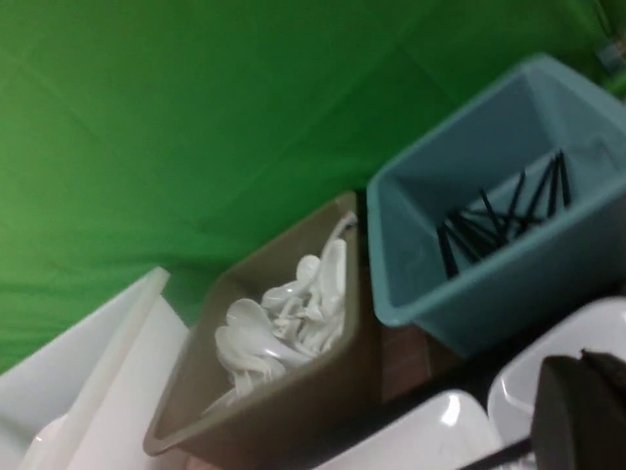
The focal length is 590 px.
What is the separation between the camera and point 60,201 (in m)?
0.71

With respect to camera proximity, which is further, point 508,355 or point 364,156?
point 364,156

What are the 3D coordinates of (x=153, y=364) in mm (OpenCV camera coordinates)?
(-169, 138, 647)

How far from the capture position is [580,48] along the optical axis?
0.58 meters

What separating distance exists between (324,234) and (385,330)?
0.16 m

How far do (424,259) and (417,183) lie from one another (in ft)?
0.34

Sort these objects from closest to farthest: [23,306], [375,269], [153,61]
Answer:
1. [375,269]
2. [153,61]
3. [23,306]

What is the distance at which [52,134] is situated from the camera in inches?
26.30

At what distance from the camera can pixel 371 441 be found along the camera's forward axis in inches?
18.37

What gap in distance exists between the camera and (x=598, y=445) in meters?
0.08

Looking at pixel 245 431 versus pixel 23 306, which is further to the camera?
pixel 23 306

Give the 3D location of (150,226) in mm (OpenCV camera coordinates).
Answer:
(-192, -10, 724)

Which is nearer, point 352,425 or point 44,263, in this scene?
point 352,425

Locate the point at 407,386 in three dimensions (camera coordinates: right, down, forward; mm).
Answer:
(80, 129, 497)

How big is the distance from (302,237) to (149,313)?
193 millimetres

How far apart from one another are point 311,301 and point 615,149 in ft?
1.08

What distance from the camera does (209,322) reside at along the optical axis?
2.249 feet

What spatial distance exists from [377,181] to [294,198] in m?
0.13

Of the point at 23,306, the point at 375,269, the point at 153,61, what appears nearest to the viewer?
the point at 375,269

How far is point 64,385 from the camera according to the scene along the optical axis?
81.6 cm

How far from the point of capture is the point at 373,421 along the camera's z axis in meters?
0.48

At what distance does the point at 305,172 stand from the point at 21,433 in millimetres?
568

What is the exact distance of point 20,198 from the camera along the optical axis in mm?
715
